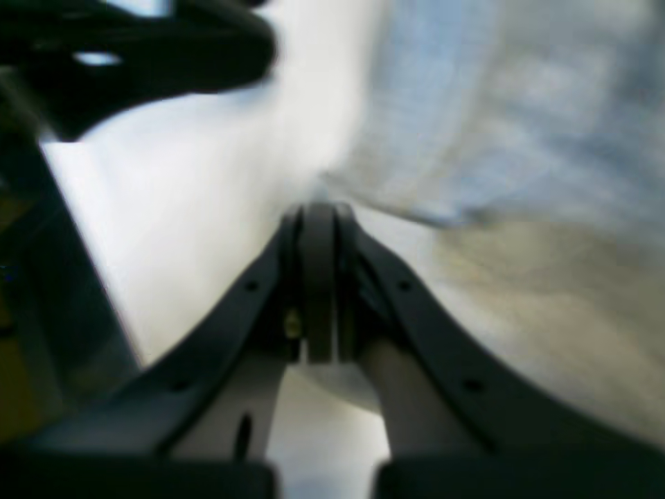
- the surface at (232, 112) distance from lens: 22 centimetres
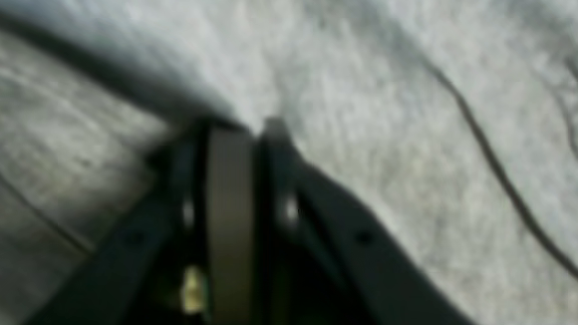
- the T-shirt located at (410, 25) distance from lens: 13 centimetres
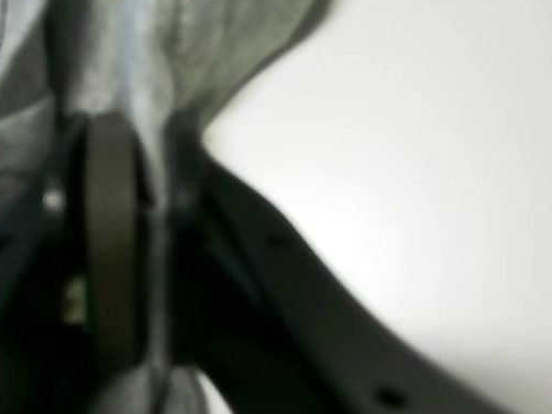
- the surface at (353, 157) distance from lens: 15 centimetres
